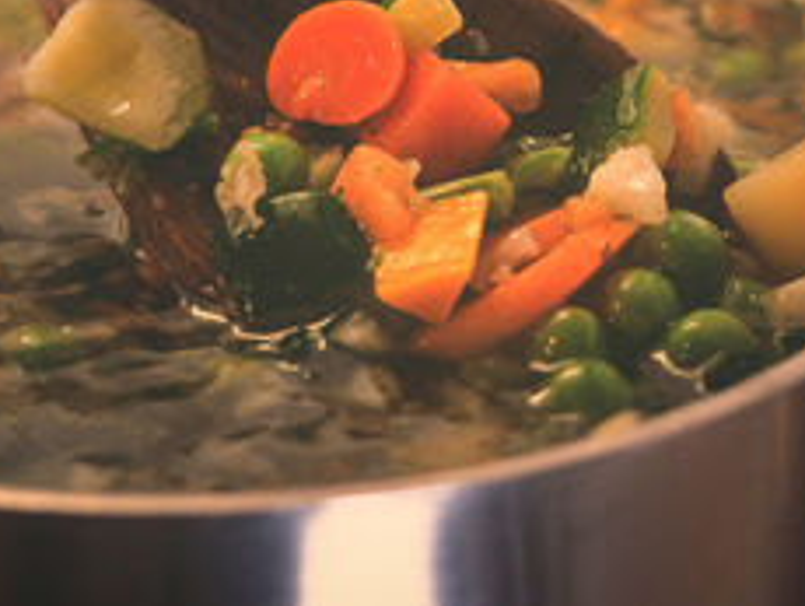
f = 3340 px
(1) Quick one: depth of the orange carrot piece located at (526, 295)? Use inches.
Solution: The depth is 13.9 inches.
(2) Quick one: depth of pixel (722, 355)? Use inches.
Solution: The depth is 13.9 inches.
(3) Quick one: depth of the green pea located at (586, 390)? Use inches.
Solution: The depth is 13.5 inches.
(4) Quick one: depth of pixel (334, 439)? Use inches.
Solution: The depth is 13.4 inches.
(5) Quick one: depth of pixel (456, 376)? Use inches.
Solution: The depth is 13.8 inches.
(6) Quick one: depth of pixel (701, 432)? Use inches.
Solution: The depth is 11.7 inches.
